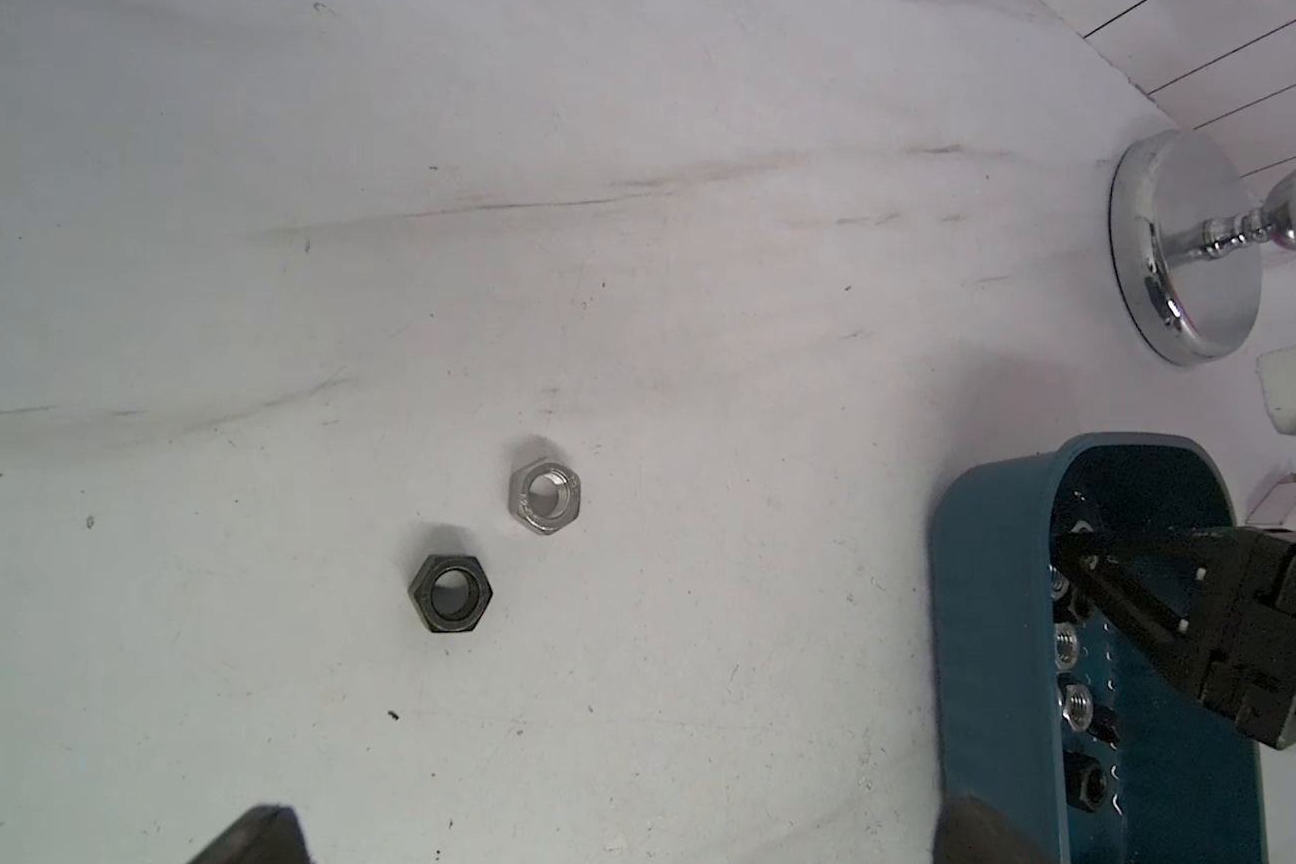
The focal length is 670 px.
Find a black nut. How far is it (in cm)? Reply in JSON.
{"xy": [449, 604], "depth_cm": 22.7}
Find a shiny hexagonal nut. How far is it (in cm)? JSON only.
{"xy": [542, 500], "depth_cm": 24.5}
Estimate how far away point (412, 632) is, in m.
0.223
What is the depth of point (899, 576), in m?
0.326
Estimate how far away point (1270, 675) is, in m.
0.241
